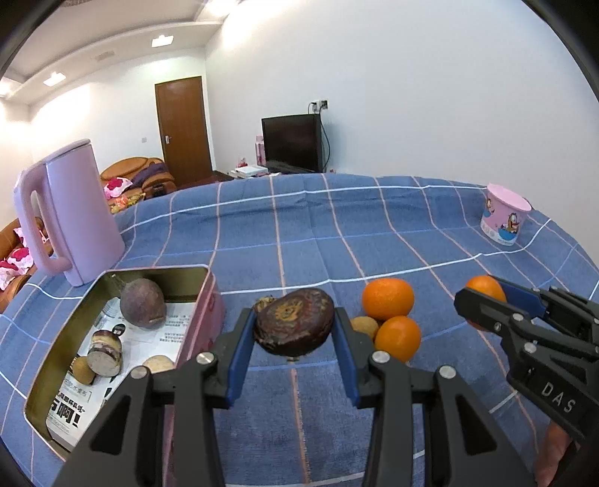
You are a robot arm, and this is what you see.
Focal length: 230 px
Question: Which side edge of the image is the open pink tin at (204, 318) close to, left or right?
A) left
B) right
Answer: A

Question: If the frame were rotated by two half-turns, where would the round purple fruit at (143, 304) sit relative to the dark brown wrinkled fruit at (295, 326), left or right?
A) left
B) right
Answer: A

